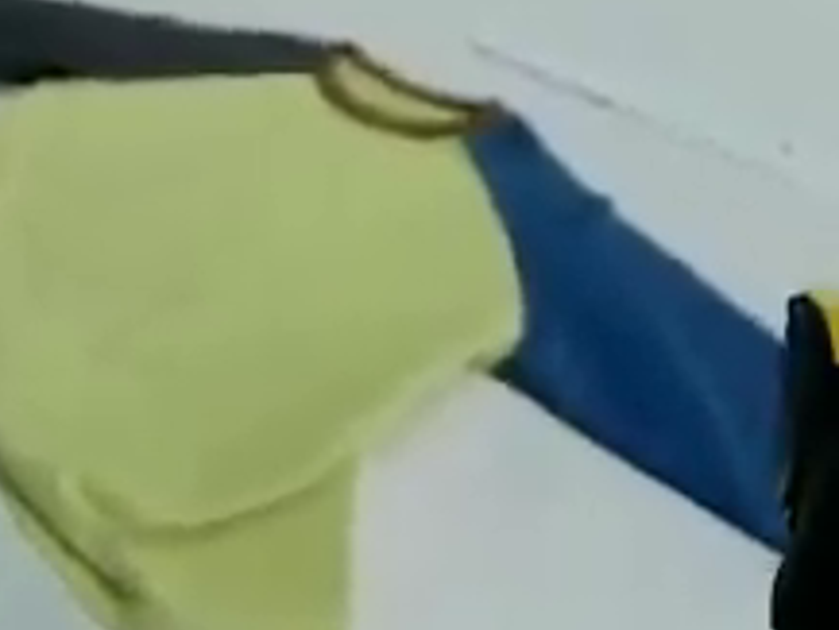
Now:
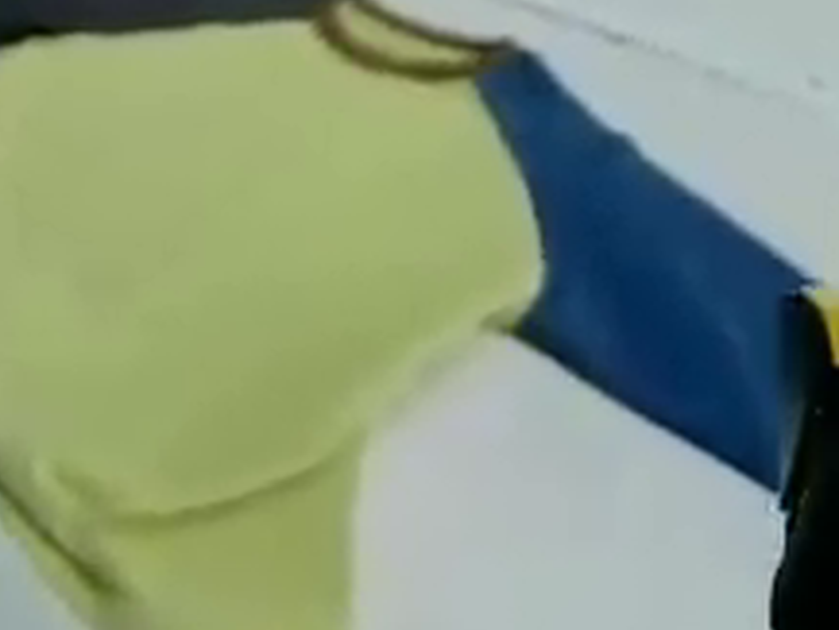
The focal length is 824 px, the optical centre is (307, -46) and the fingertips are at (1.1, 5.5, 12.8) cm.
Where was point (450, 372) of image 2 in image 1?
[437, 408]
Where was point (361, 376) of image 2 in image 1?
[354, 409]
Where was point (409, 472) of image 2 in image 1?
[399, 499]
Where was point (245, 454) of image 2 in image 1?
[252, 474]
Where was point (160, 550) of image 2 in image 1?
[181, 561]
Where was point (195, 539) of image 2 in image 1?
[212, 551]
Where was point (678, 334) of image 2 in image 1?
[653, 383]
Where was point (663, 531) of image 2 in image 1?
[636, 560]
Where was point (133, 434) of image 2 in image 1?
[150, 455]
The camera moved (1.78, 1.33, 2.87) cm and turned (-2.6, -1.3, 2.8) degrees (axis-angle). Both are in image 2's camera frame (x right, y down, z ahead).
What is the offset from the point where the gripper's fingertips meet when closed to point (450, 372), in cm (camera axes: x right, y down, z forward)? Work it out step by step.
Same point in image 1: (437, 408)
Lens distortion: too large to triangulate
Depth ≈ 30.6 cm
Right of the camera ≈ 5.9 cm
Down from the camera ≈ 17.3 cm
Offset = (right, down, depth) - fingertips = (5.9, 17.3, 30.6) - (1.1, 5.5, 12.8) = (4.8, 11.8, 17.8) cm
Between the fingers? no
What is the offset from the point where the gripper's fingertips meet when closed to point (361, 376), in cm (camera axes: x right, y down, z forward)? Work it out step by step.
Same point in image 1: (354, 409)
Lens distortion: too large to triangulate
Depth ≈ 29.3 cm
Right of the camera ≈ 2.1 cm
Down from the camera ≈ 16.6 cm
Offset = (right, down, depth) - fingertips = (2.1, 16.6, 29.3) - (1.1, 5.5, 12.8) = (1.0, 11.1, 16.5) cm
Between the fingers? no
